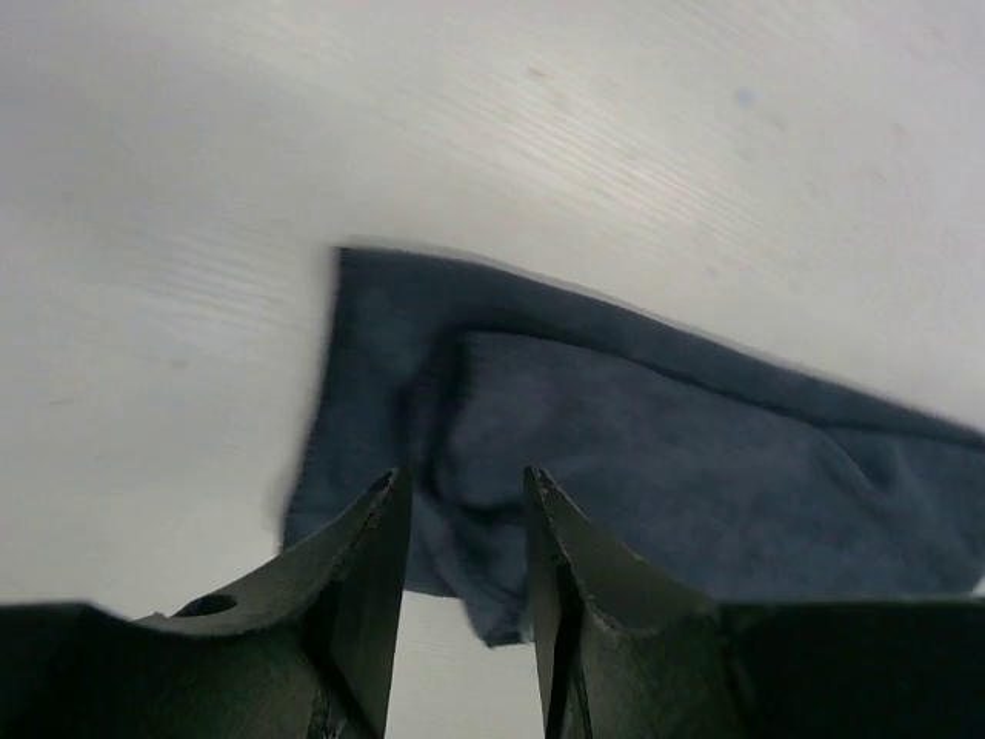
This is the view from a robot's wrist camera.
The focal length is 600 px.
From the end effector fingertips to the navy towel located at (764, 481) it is 18.4 centimetres.
